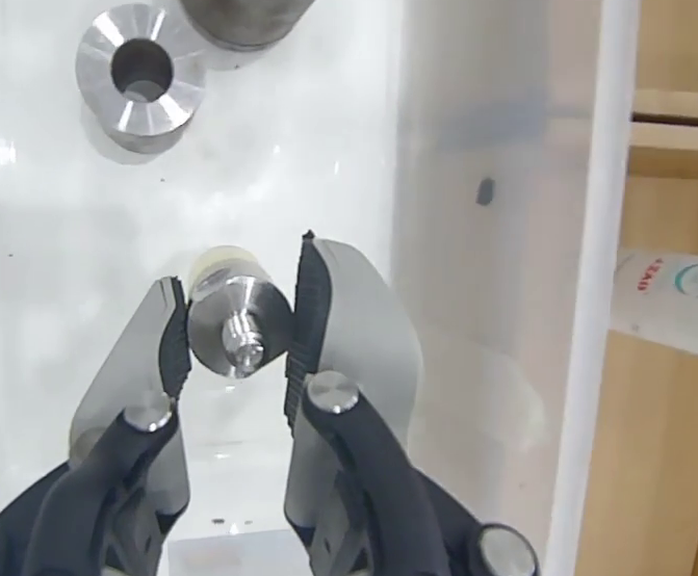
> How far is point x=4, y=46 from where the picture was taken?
approx. 15.7cm
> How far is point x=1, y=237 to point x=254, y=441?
approx. 13.7cm
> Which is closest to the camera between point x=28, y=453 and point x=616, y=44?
point x=616, y=44
